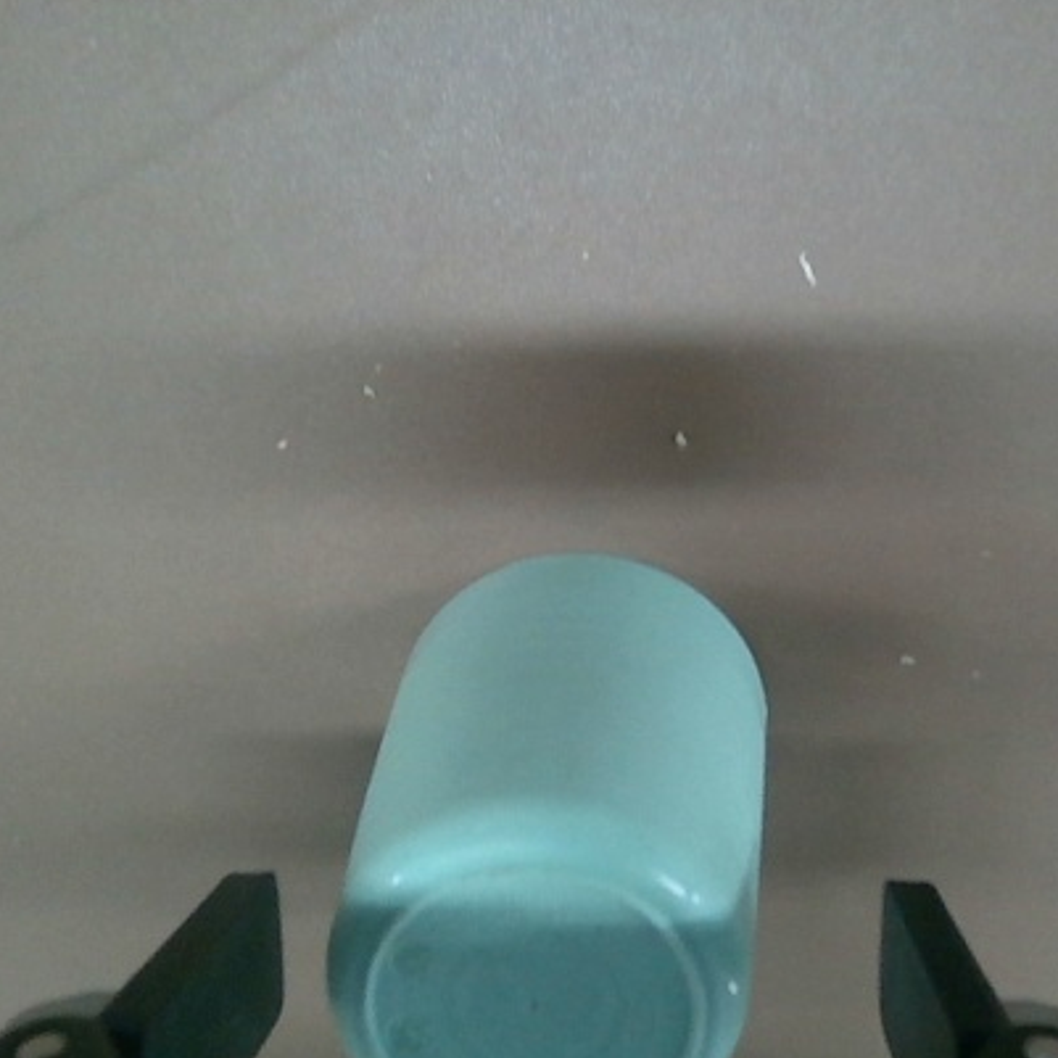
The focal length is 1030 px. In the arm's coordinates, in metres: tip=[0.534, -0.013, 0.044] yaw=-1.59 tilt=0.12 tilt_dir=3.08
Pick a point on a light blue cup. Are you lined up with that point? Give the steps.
Light blue cup: at (542, 932)
Going straight down, the gripper lands at: (591, 906)
Gap right in the picture ≈ -0.003 m
Gap up in the picture ≈ 0.019 m, ignoring height (the point only appears below the landing spot because of the viewpoint)
Picture right, in the arm's axes = (cos(yaw), sin(yaw)) = (cos(-1.59), sin(-1.59)) = (-0.019, -1.000)
Picture up, in the arm's axes = (-sin(yaw), cos(yaw)) = (1.000, -0.019)
Move = gap right * picture right + gap up * picture up = -0.003 * (-0.019, -1.000) + 0.019 * (1.000, -0.019) = (0.019, 0.003) m
New position = tip + move = (0.534, -0.013) + (0.019, 0.003) = (0.553, -0.010) m
Length of the move = sqrt(0.019^2 + 0.003^2) = 0.019 m
Lined up (within 0.02 m)? 0.019 < 0.02, so yes
